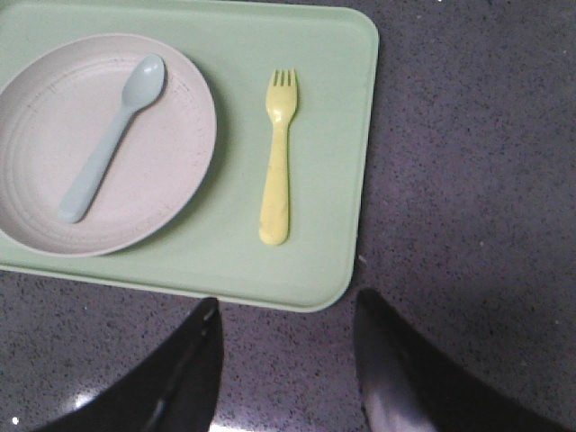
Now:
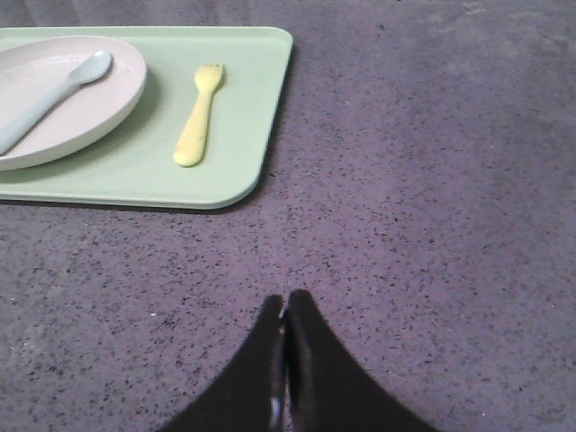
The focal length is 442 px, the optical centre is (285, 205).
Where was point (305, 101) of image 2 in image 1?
[394, 140]
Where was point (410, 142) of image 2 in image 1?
[512, 219]
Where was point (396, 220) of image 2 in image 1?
[491, 332]
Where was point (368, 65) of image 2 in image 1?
[470, 78]
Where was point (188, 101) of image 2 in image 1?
[263, 134]
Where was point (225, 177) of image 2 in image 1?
[314, 262]
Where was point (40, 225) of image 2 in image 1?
[141, 311]
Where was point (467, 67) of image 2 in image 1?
out of view
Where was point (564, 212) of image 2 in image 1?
out of view
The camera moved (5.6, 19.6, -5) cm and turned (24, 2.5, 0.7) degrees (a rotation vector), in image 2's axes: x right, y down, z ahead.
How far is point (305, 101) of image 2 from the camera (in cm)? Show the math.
Match in image 1: (394, 140)
Lens distortion: small
With the camera's turn undone = (394, 140) rotated by (-24, -2.5, -0.7) degrees = (376, 327)
Parallax in y = 327 - 101 = 226 px
Pixels from centre = 327 - 205 = 122 px
Depth = (focal length * move down - pixels from centre * move ahead) / parallax = (442 * 19.6 - 122 * (-5)) / 226 = (8663.2 - (-610)) / 226 = 9273.2 / 226 = 41.0 cm
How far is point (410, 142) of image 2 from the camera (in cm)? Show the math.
Match in image 1: (512, 219)
Lens distortion: small
With the camera's turn undone = (512, 219) rotated by (-24, -2.5, -0.7) degrees = (512, 413)
Parallax in y = 413 - 142 = 271 px
Pixels from centre = 413 - 205 = 208 px
Depth = (focal length * move down - pixels from centre * move ahead) / parallax = (442 * 19.6 - 208 * (-5)) / 271 = (8663.2 - (-1040)) / 271 = 9703.2 / 271 = 35.8 cm
